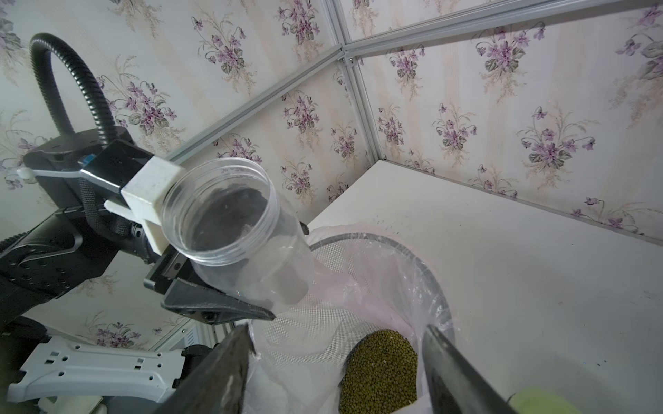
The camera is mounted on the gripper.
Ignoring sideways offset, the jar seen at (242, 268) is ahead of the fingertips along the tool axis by 5.0 centimeters.
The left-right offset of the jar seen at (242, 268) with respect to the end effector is 5.8 centimeters left.
